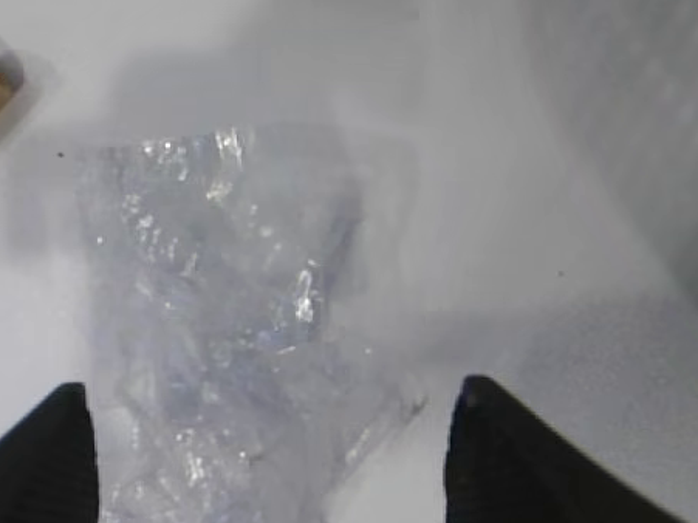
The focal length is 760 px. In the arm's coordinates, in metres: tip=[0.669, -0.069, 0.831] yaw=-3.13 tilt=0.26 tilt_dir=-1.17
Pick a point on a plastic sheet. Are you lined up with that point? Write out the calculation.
Plastic sheet: pixel (242, 403)
Going straight down, the gripper lands at: (281, 332)
Gap right in the image ≈ -0.008 m
Gap up in the image ≈ -0.016 m
Image right, in the arm's axes = (cos(yaw), sin(yaw)) = (cos(-3.13), sin(-3.13)) = (-1.000, -0.012)
Image up, in the arm's axes = (-sin(yaw), cos(yaw)) = (0.012, -1.000)
Move = gap right × image right + gap up × image up = -0.008 × (-1.000, -0.012) + (-0.016) × (0.012, -1.000) = (0.008, 0.016) m
Target = tip + move = (0.669, -0.069) + (0.008, 0.016) = (0.677, -0.053) m
Distance to move = √(0.008² + 0.016²) = 0.018 m
Lined up (within 0.02 m)? 0.018 < 0.02, so yes
